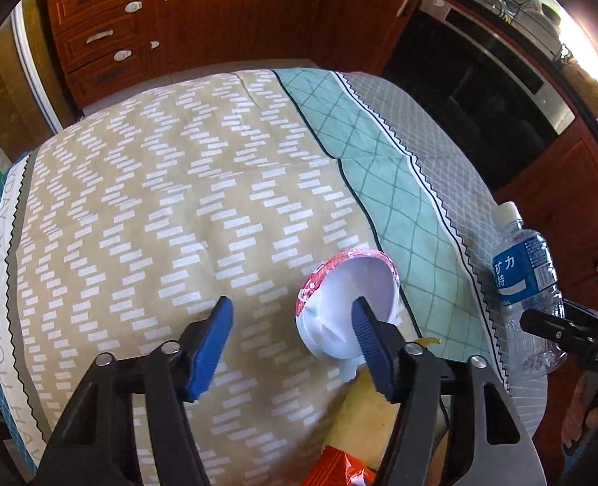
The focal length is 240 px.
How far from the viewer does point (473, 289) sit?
169mm

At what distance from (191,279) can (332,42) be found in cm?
125.4

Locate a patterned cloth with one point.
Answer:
[180, 208]

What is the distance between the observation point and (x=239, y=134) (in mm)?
172

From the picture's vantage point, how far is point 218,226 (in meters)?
0.139

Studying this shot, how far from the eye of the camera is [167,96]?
168 millimetres

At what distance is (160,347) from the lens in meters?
0.068

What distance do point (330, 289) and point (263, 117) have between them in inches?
5.95

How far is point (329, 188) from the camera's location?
16.8 cm

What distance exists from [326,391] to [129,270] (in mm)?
134

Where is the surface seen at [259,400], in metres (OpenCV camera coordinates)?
(-0.020, 0.085, 0.107)

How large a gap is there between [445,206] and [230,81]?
0.796 feet

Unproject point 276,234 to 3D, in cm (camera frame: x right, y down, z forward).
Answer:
(-1.4, -0.5, 14.6)

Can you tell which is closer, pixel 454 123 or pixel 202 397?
pixel 202 397

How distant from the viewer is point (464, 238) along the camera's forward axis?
0.616 feet

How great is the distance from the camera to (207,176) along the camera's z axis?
0.150 metres

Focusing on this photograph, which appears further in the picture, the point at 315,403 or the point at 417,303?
the point at 417,303

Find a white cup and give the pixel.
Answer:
[348, 305]

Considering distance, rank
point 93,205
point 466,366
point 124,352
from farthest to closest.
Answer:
point 93,205 > point 124,352 > point 466,366
